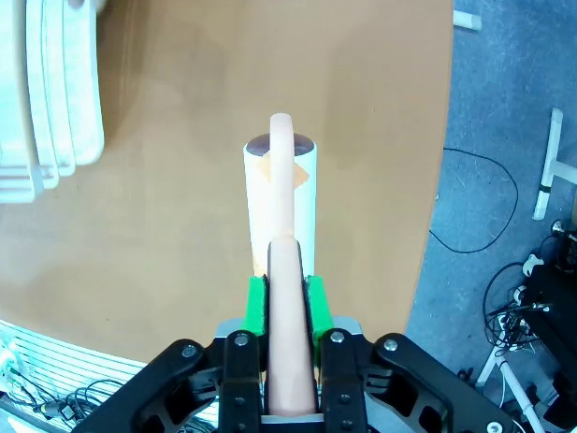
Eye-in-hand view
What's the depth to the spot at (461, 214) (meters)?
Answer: 1.243
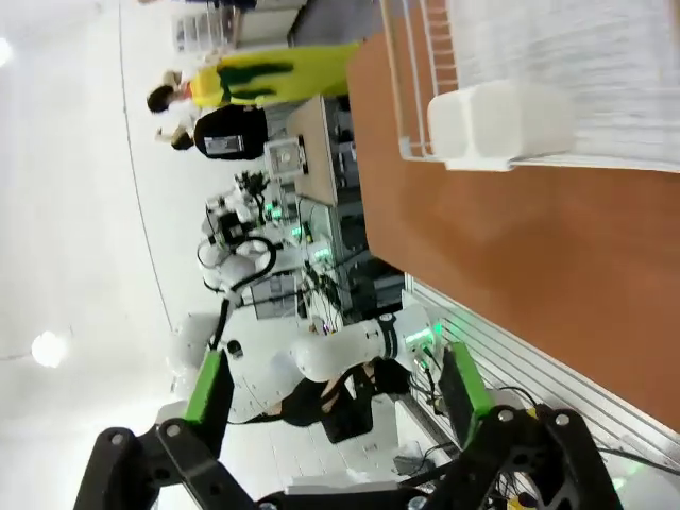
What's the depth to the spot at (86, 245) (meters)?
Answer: 4.377
